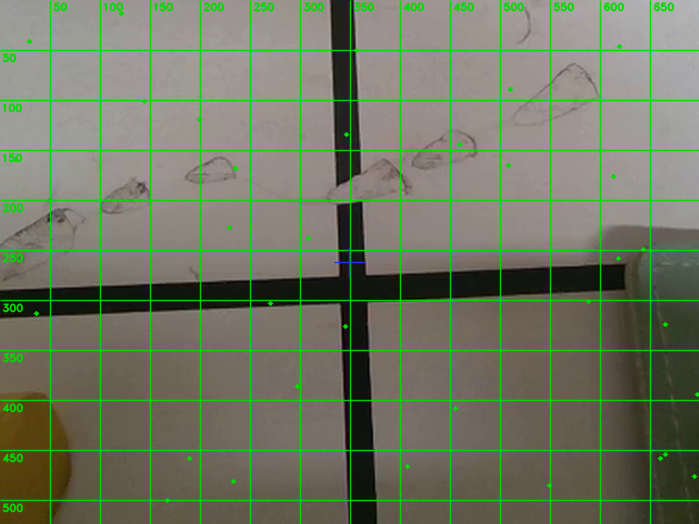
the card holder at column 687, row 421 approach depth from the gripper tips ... 0.6 centimeters
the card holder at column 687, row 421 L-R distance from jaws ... right: 4.2 centimeters
